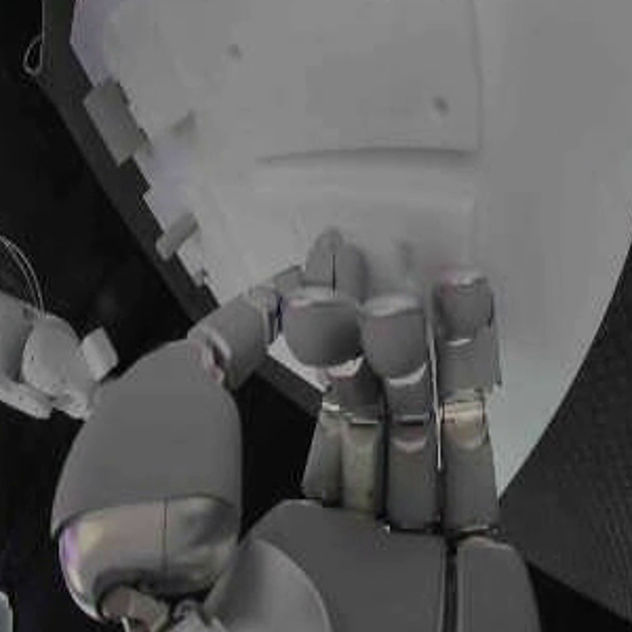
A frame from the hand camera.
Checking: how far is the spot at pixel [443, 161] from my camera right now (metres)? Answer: 0.09
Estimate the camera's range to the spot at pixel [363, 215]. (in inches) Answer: 5
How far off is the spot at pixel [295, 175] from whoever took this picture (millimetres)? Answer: 136
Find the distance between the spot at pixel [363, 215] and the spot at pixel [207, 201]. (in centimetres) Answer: 13
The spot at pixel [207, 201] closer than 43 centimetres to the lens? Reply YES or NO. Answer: YES
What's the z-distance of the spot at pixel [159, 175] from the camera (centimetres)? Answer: 24
